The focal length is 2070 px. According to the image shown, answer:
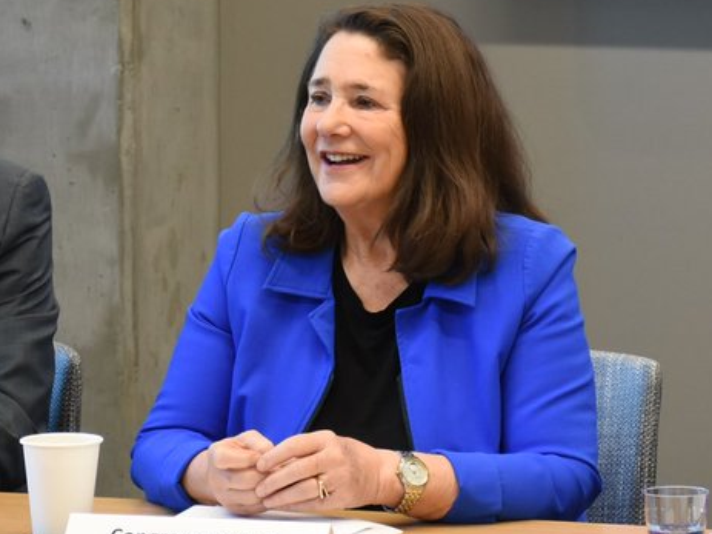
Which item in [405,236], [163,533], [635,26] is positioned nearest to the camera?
[163,533]

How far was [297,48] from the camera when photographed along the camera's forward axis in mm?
4989

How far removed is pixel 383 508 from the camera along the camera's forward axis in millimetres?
2542

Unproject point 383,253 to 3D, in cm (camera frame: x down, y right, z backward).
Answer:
(-2, 4, -287)

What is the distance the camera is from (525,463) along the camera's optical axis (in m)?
2.59

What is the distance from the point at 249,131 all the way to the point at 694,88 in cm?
112

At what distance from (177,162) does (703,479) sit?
144 centimetres

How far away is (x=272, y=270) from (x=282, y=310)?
58 mm

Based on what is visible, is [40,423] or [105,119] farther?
[105,119]

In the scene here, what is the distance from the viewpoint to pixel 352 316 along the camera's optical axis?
2.84 m

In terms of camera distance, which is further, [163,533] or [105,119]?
[105,119]

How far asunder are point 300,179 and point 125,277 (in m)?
1.95

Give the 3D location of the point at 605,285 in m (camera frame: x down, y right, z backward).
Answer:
(0.04, 0.58, -4.81)

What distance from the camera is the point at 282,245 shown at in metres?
2.87

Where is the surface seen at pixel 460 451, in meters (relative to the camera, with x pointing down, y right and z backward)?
(0.24, 0.14, -2.73)

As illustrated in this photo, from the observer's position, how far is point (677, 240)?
4.71m

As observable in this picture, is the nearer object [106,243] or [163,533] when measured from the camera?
[163,533]

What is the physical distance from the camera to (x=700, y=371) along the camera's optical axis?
4734 mm

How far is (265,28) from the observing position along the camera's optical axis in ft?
16.5

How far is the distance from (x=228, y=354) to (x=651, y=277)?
2.07m

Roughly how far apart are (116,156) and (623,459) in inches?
83.2

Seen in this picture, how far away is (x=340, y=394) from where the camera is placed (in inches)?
110

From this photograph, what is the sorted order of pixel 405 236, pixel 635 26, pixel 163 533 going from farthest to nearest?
pixel 635 26 → pixel 405 236 → pixel 163 533
